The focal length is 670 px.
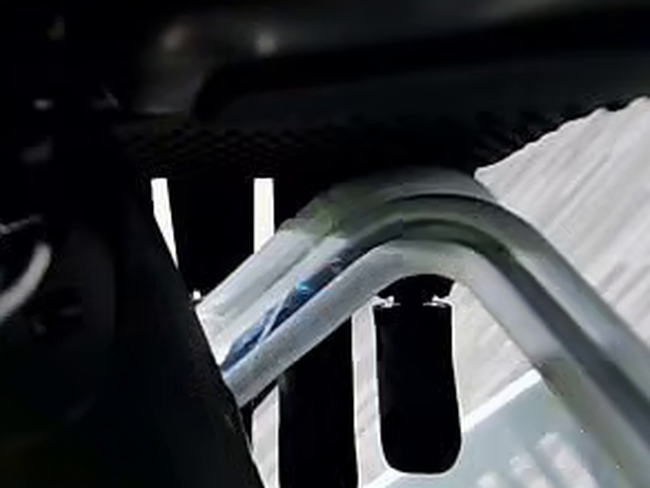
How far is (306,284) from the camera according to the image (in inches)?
3.73

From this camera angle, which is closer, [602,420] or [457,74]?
[457,74]

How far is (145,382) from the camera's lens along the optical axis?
58mm

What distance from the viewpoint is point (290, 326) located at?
93mm

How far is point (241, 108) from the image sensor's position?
0.07 m

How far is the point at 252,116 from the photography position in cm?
6.8

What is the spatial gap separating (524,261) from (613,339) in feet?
0.06

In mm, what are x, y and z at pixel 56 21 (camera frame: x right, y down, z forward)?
(-21, -17, 55)

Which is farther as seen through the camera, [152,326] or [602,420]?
[602,420]

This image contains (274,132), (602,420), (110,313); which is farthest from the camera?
(602,420)

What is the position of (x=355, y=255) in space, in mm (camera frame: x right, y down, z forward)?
(4, 2, 95)

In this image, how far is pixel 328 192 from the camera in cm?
9.8

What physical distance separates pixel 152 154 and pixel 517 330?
6.0 cm

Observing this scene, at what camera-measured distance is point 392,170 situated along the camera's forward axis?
0.10m

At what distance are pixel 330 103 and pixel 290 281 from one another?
0.03m

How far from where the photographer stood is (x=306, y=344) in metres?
0.09

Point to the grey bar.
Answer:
[484, 250]
